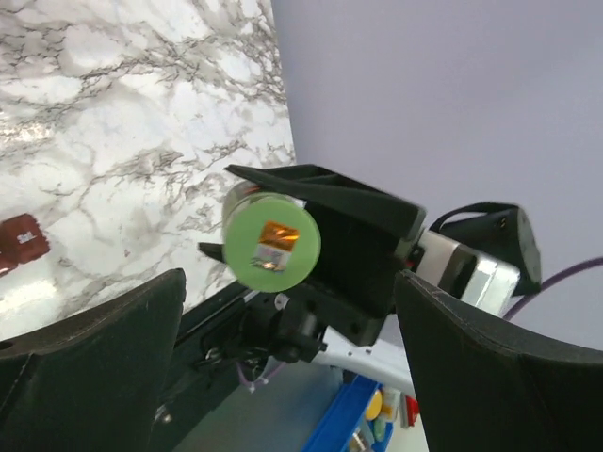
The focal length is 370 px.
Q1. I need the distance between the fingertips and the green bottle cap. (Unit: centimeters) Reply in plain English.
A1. Distance is 4.3 centimetres.

